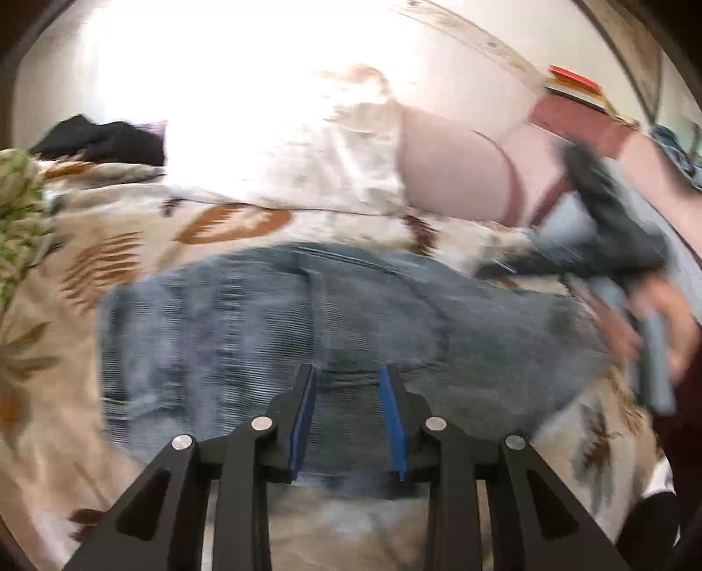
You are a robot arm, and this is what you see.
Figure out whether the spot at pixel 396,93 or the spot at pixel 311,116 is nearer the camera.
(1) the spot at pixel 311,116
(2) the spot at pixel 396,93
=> 1
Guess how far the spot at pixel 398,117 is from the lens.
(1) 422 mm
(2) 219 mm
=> 1
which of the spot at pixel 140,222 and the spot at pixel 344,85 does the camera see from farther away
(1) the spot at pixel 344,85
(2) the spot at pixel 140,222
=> 1
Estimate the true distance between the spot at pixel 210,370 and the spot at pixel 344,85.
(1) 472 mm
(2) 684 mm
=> 1
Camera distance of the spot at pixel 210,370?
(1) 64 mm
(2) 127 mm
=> 2
